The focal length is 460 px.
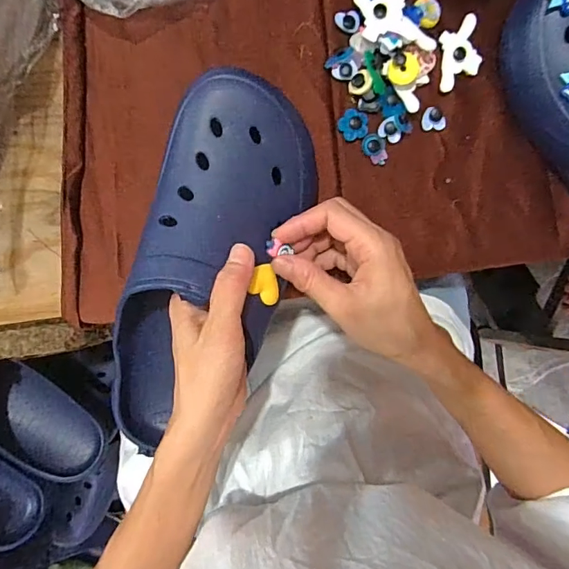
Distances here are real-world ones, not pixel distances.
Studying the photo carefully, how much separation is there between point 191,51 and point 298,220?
0.18 m

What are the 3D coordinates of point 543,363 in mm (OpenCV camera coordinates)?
(647, 198, 1143)

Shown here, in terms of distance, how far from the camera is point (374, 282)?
296 mm

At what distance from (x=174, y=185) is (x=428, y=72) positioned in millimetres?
238

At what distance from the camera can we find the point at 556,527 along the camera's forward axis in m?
0.33

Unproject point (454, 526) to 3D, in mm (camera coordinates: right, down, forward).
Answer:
(106, 151, 286)

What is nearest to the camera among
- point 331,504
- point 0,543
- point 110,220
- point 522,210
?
point 331,504

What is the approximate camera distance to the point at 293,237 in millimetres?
313

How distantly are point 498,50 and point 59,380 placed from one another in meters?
0.56

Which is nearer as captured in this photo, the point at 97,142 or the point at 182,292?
the point at 182,292

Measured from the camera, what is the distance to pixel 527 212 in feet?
1.34

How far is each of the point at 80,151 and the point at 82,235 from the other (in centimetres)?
6.7

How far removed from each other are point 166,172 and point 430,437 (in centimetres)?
35.4

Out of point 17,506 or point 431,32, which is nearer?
point 431,32

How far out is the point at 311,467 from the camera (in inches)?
15.36

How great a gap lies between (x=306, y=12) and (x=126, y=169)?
197mm

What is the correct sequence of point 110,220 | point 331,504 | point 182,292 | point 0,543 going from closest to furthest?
point 182,292 < point 331,504 < point 110,220 < point 0,543

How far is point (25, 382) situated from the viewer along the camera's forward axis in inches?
21.32

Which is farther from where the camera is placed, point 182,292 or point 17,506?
point 17,506

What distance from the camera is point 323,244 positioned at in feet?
1.11

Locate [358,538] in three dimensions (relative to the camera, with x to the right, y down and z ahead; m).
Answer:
(0.047, 0.162, 0.291)

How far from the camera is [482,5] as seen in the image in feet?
1.28

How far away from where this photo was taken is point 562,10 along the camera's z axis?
1.117 feet
